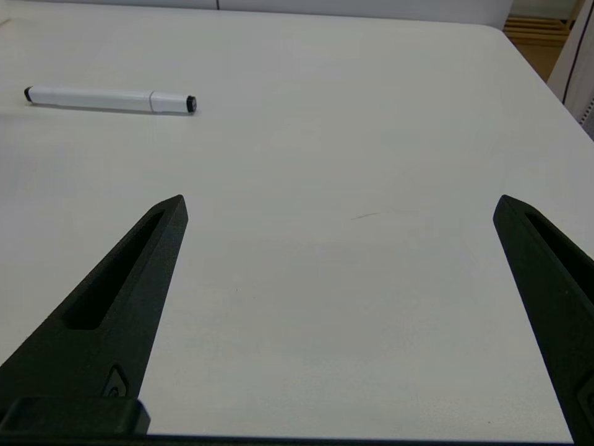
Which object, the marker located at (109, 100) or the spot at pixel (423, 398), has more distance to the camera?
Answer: The marker located at (109, 100)
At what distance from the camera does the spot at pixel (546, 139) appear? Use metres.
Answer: 0.439 m
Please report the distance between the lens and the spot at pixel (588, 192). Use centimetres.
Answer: 37.8 cm
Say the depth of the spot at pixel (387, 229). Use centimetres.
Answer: 32.4 cm
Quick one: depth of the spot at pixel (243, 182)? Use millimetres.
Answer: 350 mm
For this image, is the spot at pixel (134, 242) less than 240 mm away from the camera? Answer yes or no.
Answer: Yes
